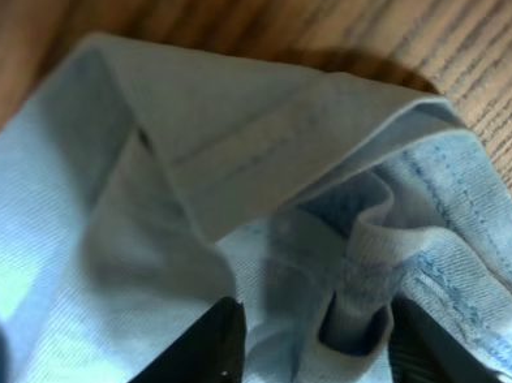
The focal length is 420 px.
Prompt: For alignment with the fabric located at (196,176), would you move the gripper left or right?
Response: left

